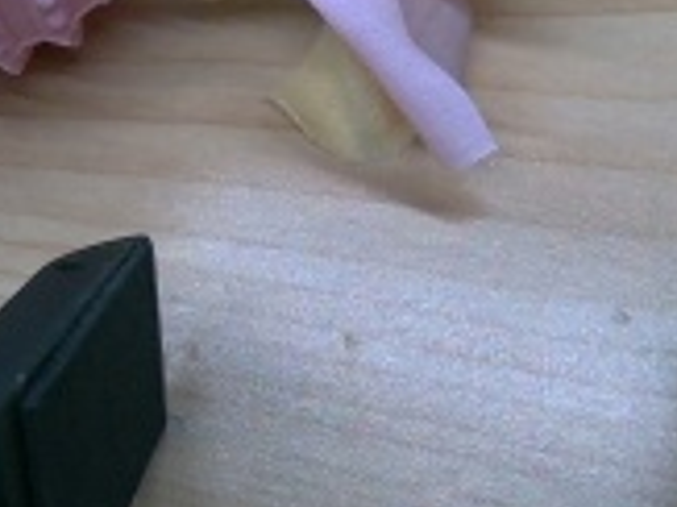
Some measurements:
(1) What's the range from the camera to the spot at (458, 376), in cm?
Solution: 10.5 cm.
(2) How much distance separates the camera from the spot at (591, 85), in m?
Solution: 0.125 m.
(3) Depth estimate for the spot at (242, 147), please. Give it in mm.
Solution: 123 mm.
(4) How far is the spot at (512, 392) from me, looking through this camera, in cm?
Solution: 10.4 cm.
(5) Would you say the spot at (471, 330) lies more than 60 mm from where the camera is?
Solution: Yep.
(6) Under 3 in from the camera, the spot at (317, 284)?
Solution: Nope.
